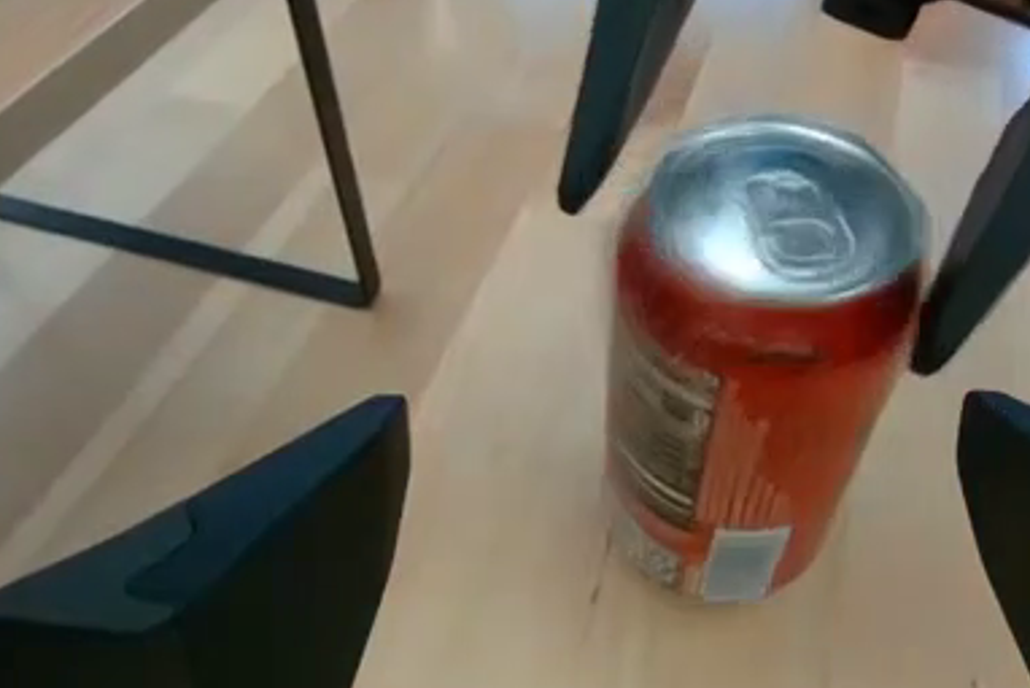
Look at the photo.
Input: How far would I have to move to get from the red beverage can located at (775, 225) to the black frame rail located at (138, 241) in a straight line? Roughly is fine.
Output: Approximately 27cm.
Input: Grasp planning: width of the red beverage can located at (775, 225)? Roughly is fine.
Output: 5cm or so.
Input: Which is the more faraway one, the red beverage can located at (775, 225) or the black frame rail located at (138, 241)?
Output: It's the black frame rail.
